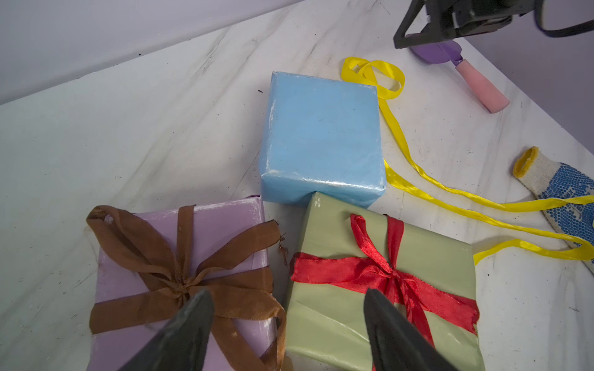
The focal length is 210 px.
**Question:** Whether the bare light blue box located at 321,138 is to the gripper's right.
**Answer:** Yes.

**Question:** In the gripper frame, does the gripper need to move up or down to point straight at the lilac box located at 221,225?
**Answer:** It's down.

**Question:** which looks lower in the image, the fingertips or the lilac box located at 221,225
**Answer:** The fingertips are lower in the image.

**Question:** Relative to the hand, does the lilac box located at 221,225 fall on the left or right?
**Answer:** My answer: left.

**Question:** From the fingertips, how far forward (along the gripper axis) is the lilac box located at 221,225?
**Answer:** Still 0.088 metres.

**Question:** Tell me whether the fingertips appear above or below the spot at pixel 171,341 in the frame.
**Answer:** The fingertips appear above the spot at pixel 171,341 in the frame.

